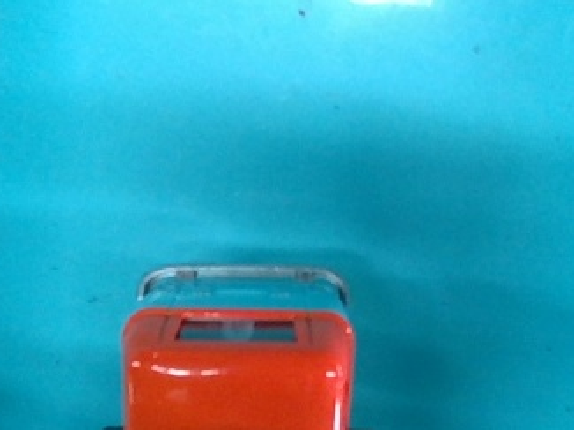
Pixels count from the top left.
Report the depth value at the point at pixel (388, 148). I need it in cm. 20.7cm
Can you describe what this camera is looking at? The view is mostly a plain turquoise-blue surface with a bright reflection at the top edge. At the bottom is a shiny orange-red object with rounded corners and a dark rectangular opening, and a thin curved greyish bar sits just beyond it.
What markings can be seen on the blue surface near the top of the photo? A few small dark specks
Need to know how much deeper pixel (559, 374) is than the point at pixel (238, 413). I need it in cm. 9.5cm
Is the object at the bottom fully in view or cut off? It is cut off by the bottom edge of the photo.
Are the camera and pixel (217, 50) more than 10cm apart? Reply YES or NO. YES
